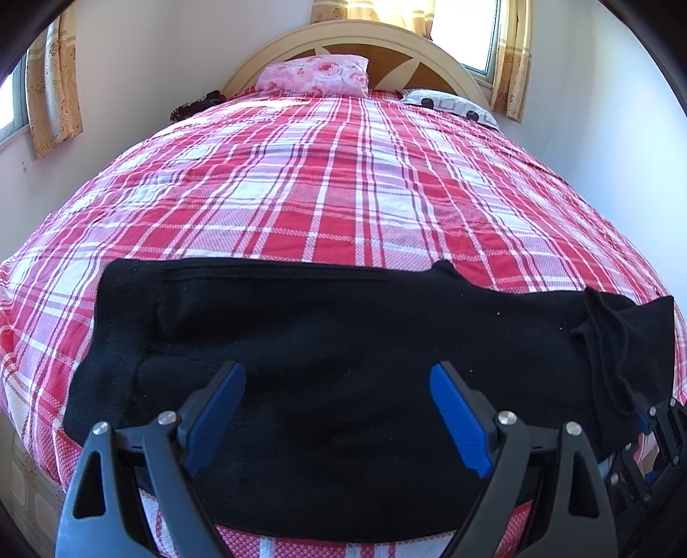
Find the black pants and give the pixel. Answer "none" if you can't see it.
(344,326)
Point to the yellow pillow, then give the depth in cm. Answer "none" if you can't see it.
none
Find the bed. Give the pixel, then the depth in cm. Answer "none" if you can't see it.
(326,189), 27.8 centimetres
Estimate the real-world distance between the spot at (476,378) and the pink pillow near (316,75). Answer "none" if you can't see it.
127.4 centimetres.
